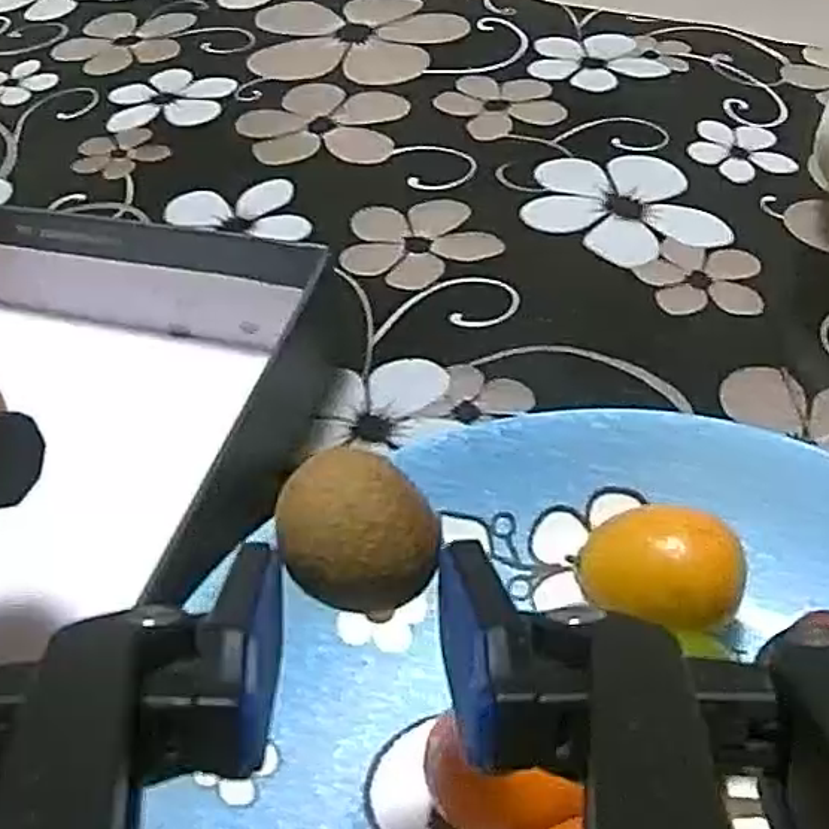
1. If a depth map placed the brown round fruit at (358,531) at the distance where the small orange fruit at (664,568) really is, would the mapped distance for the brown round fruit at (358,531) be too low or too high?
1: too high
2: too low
1: too high
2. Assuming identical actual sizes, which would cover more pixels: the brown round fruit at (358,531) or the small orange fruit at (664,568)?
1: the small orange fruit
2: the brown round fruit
2: the brown round fruit
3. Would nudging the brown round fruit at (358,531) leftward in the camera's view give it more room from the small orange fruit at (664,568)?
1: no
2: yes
2: yes
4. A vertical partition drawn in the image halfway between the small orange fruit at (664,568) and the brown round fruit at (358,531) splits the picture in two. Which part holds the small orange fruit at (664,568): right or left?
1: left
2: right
2: right
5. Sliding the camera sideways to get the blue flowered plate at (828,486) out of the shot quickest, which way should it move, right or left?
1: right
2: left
2: left
